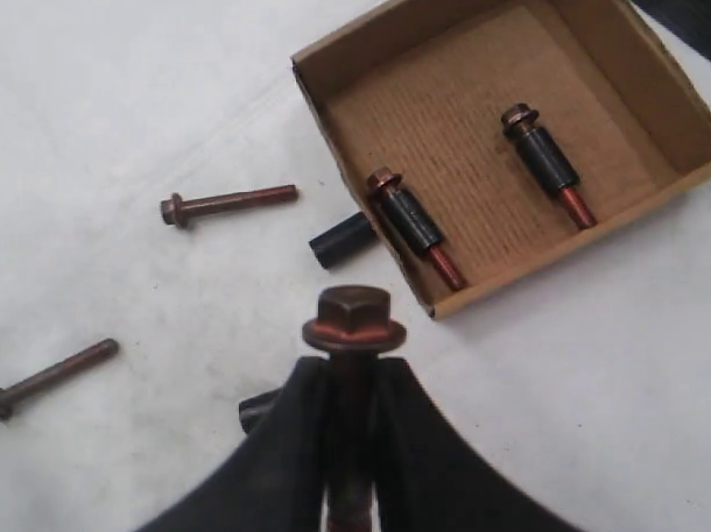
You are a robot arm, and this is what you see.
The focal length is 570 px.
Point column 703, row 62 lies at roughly 0.307 m from the camera.
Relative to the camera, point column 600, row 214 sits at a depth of 0.296 m.
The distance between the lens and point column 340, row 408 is 0.108 m.
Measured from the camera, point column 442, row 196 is 0.307 m away.
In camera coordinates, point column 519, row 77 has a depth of 0.313 m.
